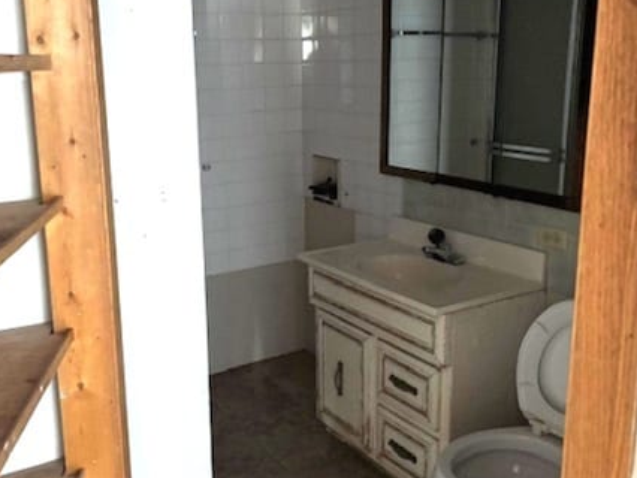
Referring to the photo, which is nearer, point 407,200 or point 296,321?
point 407,200

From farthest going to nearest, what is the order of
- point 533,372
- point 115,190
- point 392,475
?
point 392,475 → point 533,372 → point 115,190

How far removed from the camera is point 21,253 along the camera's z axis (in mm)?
1389

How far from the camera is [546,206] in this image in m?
2.40

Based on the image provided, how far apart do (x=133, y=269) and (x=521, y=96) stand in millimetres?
1466

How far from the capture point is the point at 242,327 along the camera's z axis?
3656 millimetres

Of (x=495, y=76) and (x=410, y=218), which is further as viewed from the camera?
(x=410, y=218)

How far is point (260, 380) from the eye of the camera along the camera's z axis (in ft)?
11.6

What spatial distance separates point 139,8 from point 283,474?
6.10ft

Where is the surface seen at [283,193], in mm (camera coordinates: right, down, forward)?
(-188, -243, 3630)

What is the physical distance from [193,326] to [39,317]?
0.63m

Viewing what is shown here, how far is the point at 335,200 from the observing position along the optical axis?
3468 millimetres

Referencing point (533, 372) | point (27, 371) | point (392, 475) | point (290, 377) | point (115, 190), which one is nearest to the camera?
point (27, 371)

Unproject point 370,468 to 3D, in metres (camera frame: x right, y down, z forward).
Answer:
(0.20, 0.92, 2.78)

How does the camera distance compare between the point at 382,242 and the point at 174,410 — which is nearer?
the point at 174,410

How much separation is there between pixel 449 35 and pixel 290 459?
6.01 feet

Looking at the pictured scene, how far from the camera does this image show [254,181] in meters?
3.53

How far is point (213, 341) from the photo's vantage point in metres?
3.58

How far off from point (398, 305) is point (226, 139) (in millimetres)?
1407

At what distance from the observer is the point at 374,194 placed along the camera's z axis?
3216 millimetres

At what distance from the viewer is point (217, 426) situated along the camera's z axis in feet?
10.2

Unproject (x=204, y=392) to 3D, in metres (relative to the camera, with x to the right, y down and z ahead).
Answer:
(-0.34, 0.46, 2.05)

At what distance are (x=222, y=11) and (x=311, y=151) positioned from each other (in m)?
0.84
